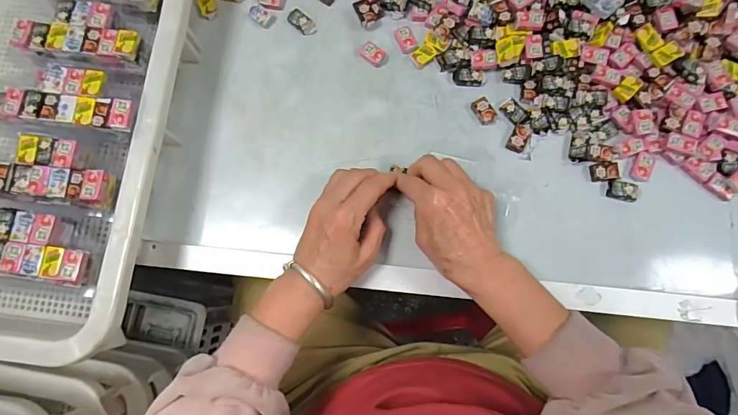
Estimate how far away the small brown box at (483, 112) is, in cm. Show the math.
Edges: (476, 99), (492, 123)
Real size ≈ 2.9 cm
Apparent size = √((492 − 476)² + (123 − 99)²) = 29 px
Focal length ≈ 410 px
Distance from the camera = focal length × real size ÷ apparent size = 410 × 2.9 ÷ 29 = 41.0 cm
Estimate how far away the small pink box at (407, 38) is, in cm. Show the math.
Edges: (399, 27), (412, 51)
Real size ≈ 2.9 cm
Apparent size = √((412 − 399)² + (51 − 27)²) = 27 px
Distance from the camera = focal length × real size ÷ apparent size = 410 × 2.9 ÷ 27 = 44.0 cm
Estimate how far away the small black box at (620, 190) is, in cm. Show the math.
Edges: (607, 186), (639, 194)
Real size ≈ 3.2 cm
Apparent size = √((639 − 607)² + (194 − 186)²) = 33 px
Distance from the camera = focal length × real size ÷ apparent size = 410 × 3.2 ÷ 33 = 39.8 cm
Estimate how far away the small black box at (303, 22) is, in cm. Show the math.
Edges: (289, 12), (314, 32)
Real size ≈ 3.5 cm
Apparent size = √((314 − 289)² + (32 − 12)²) = 32 px
Distance from the camera = focal length × real size ÷ apparent size = 410 × 3.5 ÷ 32 = 44.8 cm
